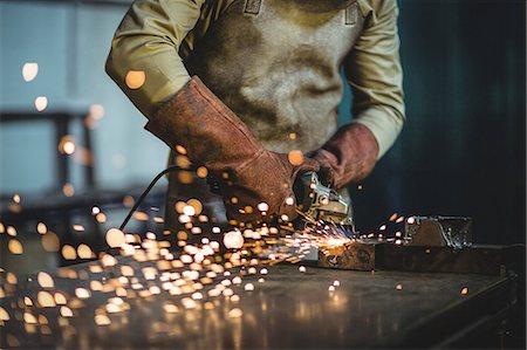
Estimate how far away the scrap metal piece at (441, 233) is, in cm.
221.9
